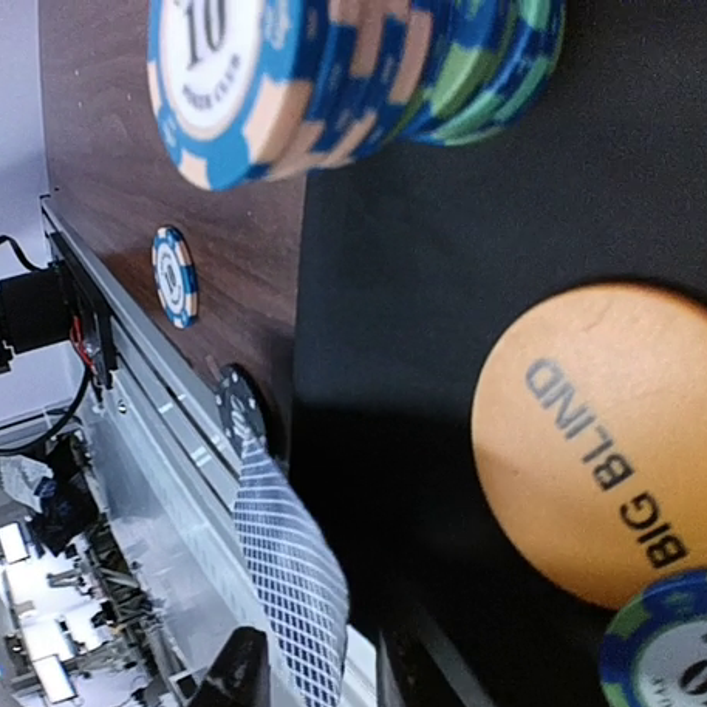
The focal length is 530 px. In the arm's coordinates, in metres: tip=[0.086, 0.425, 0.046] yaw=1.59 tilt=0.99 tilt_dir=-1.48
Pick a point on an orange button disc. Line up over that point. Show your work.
Orange button disc: at (631, 437)
Where the gripper would land: (416, 593)
Error right in the picture ≈ 0.030 m
Error up in the picture ≈ 0.054 m
Picture right, in the arm's axes = (cos(yaw), sin(yaw)) = (cos(1.59), sin(1.59)) = (-0.019, 1.000)
Picture up, in the arm's axes = (-sin(yaw), cos(yaw)) = (-1.000, -0.019)
Move = error right * picture right + error up * picture up = 0.030 * (-0.019, 1.000) + 0.054 * (-1.000, -0.019) = (-0.055, 0.029) m
New position = tip + move = (0.086, 0.425) + (-0.055, 0.029) = (0.031, 0.454) m
Distance to move = sqrt((-0.055)^2 + 0.029^2) = 0.062 m
Lined up before the move (within 0.02 m)? 0.062 >= 0.02, so no
